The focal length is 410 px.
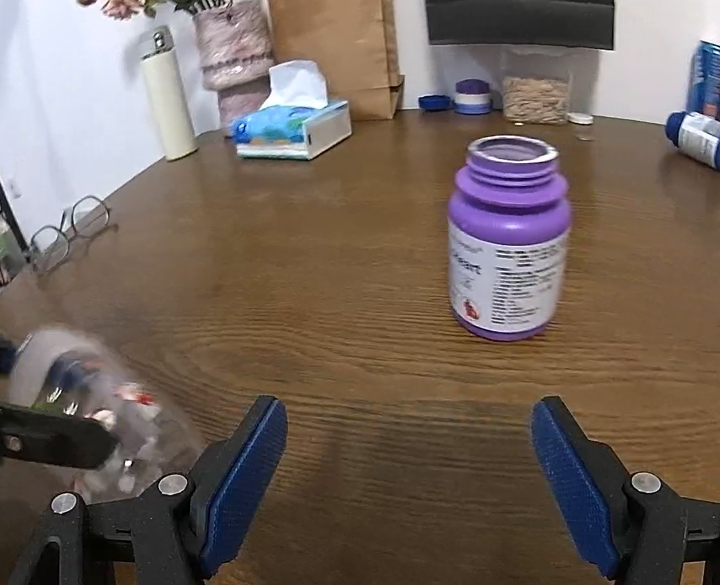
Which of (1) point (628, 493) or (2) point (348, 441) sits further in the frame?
(2) point (348, 441)

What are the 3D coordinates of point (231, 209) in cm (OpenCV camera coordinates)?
(-13.6, -8.6, 41.4)

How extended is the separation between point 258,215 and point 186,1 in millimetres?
476

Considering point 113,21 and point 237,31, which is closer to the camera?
point 237,31

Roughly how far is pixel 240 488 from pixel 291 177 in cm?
41.7

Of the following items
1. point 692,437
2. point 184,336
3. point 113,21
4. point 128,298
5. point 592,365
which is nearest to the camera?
point 692,437

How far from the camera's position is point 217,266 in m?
0.330

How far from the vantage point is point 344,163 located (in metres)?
0.469

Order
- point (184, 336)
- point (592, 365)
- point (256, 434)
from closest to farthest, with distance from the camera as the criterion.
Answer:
point (256, 434), point (592, 365), point (184, 336)

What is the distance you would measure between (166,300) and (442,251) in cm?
21.7

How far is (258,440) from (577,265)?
247mm

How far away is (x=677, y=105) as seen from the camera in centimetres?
49.1

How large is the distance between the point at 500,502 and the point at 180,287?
27.6 centimetres

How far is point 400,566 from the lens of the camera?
134 mm

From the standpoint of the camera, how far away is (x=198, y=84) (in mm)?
725

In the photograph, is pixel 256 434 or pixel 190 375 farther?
pixel 190 375

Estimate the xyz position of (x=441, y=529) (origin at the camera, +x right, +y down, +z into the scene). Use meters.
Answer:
(0.030, 0.096, 0.144)

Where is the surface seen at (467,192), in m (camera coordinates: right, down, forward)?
(0.050, -0.047, 0.185)

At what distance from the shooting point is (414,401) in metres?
0.197

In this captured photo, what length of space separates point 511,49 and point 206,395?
0.548m

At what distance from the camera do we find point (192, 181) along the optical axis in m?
0.523

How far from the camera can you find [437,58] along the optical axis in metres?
0.596

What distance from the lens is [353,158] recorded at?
47.9 centimetres
